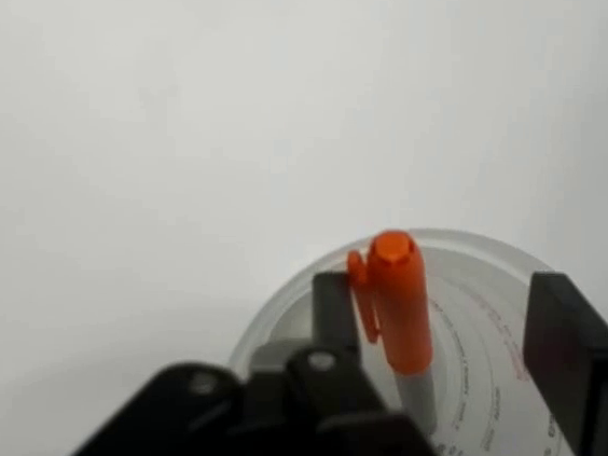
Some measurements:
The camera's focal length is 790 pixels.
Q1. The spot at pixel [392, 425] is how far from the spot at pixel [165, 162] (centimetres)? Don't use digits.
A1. nineteen centimetres

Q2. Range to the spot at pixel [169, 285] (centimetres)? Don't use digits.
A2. twenty-eight centimetres

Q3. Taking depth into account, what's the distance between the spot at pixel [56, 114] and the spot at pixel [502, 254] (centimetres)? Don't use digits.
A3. seventeen centimetres

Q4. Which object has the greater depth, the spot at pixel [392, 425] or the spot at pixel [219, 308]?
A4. the spot at pixel [219, 308]

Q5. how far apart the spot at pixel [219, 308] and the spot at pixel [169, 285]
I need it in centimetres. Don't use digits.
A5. two centimetres

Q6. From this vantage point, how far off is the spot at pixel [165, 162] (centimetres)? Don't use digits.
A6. twenty-eight centimetres

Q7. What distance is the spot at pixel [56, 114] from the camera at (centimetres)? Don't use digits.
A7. twenty-eight centimetres

